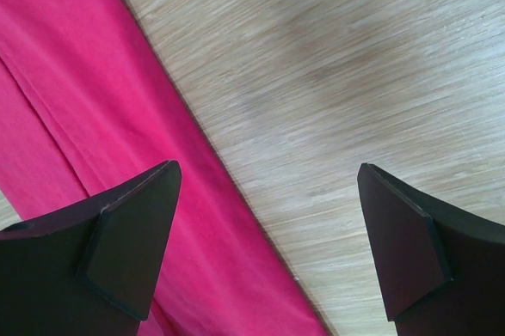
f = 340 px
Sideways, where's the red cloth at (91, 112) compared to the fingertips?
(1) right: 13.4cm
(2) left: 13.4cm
2
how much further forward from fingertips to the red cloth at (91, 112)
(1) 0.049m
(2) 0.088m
2
